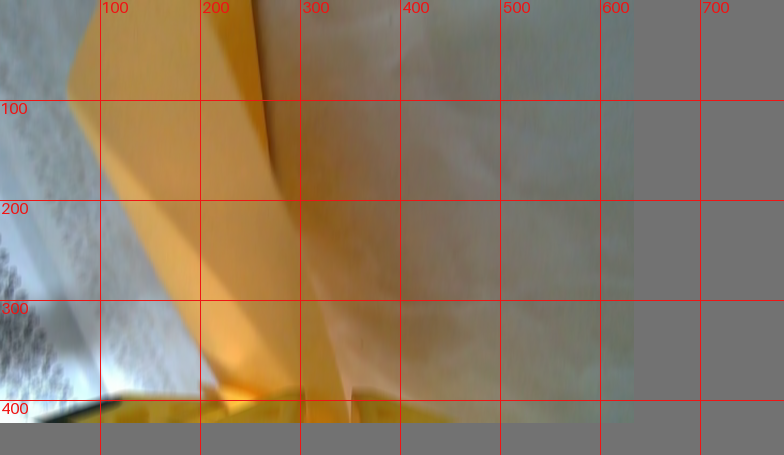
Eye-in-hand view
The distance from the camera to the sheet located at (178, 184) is 12.3 centimetres.
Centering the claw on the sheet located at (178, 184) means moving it 4.4 centimetres to the left and 3.7 centimetres up.
